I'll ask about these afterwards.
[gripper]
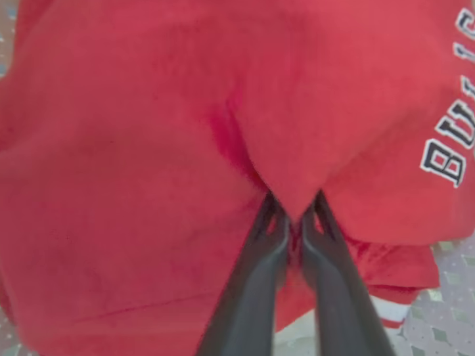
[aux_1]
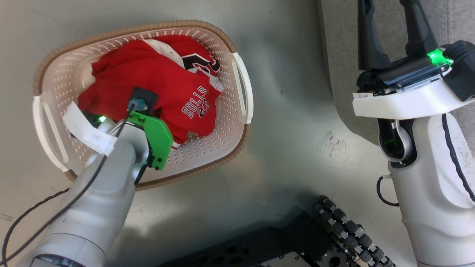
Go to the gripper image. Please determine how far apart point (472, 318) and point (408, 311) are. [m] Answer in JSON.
{"result_m": 0.026}
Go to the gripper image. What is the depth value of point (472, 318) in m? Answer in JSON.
{"result_m": 0.108}
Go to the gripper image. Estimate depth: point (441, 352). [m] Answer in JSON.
{"result_m": 0.109}
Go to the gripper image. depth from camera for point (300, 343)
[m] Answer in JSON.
{"result_m": 0.154}
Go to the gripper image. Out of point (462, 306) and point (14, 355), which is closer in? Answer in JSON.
{"result": "point (462, 306)"}
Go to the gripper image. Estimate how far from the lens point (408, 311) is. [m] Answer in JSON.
{"result_m": 0.129}
